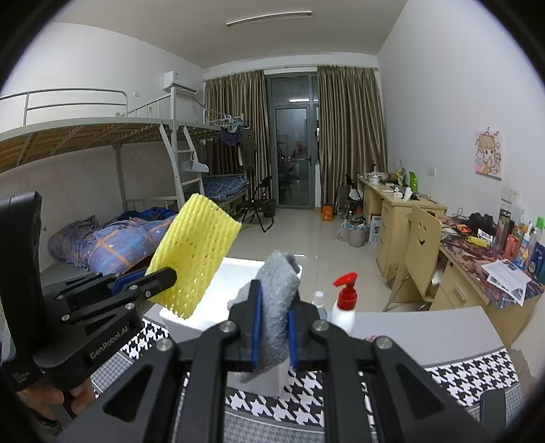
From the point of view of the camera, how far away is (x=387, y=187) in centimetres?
206.1

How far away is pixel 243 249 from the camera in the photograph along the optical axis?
96.59 inches

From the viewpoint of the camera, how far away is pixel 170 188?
2898 mm

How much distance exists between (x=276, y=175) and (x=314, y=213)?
1.004 m

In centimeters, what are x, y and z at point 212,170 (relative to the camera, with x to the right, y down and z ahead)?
(-117.1, -121.1, 384.0)

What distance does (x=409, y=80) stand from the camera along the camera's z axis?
1.622 m

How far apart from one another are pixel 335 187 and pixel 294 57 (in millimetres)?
2562

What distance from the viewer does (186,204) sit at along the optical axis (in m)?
0.191

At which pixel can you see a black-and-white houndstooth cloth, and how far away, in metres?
(307, 388), 0.273 metres

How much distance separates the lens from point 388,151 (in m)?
2.915

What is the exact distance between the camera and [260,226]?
316.0 centimetres

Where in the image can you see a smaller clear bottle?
(319, 302)

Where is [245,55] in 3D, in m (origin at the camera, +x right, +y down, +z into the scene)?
(-0.505, -3.271, 2.797)

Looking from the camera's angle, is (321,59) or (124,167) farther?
(321,59)

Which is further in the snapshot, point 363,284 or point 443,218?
point 363,284

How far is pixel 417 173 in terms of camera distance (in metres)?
1.944

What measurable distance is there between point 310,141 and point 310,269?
2.482m

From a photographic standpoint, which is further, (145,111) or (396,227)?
(145,111)

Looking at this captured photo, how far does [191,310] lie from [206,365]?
0.465 feet
